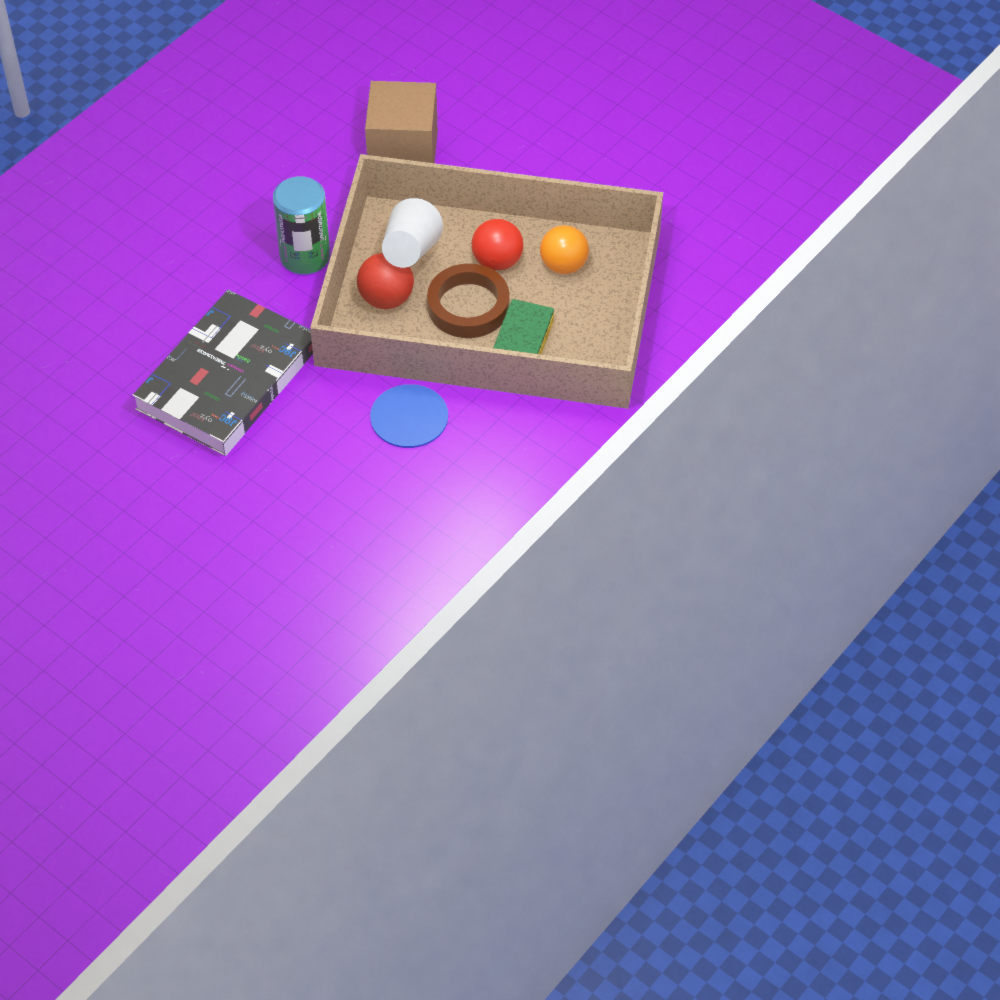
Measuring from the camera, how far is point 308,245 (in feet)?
9.699

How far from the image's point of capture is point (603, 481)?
7.507 ft

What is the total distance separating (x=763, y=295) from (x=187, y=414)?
79.4 centimetres

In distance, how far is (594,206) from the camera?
3020mm

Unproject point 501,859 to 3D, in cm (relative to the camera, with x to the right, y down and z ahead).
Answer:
(0.2, 41.8, 268.5)

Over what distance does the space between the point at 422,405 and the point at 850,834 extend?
38.14 inches

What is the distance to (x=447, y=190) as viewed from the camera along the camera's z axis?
304.4 centimetres

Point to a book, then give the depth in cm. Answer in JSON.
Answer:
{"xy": [225, 372], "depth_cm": 287.4}

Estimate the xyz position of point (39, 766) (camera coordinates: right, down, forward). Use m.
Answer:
(-0.515, 0.298, 2.585)

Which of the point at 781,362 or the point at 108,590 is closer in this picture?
the point at 781,362

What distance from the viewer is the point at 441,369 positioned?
9.439 feet

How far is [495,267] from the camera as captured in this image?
2.976 meters

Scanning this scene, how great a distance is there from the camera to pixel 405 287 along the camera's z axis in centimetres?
292.4

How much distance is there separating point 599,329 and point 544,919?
2.496 ft

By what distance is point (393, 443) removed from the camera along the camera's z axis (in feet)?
9.319

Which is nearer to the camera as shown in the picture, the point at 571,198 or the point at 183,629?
the point at 183,629

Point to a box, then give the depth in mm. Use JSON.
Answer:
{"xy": [402, 120], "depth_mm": 3039}

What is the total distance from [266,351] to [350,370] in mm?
108
